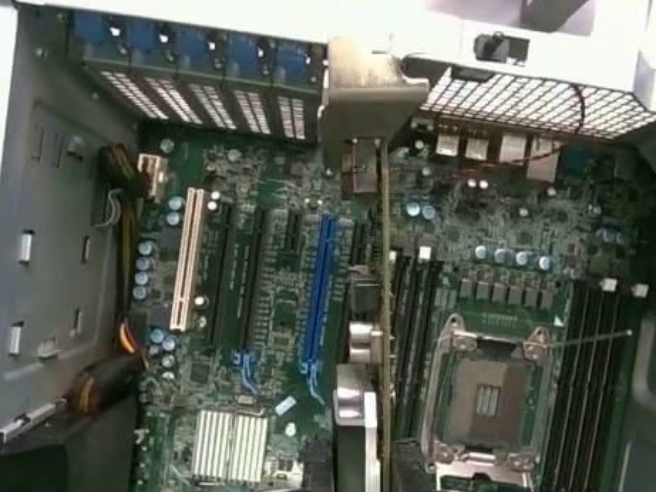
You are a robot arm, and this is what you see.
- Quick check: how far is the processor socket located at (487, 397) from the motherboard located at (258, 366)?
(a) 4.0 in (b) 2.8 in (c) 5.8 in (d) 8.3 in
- (c) 5.8 in
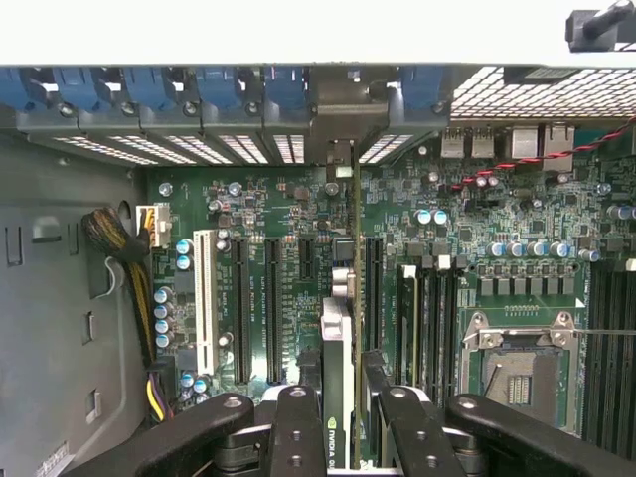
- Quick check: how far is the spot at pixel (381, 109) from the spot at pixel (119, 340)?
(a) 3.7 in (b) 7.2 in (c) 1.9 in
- (b) 7.2 in
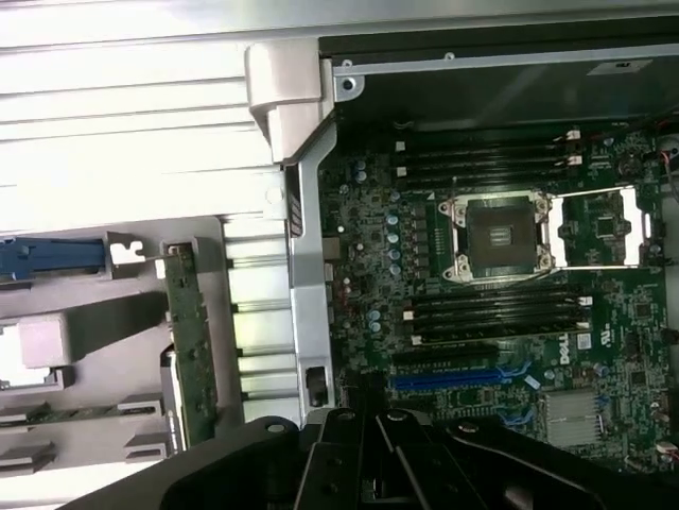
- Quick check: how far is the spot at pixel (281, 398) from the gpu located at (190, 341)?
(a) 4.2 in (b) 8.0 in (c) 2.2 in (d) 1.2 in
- (a) 4.2 in
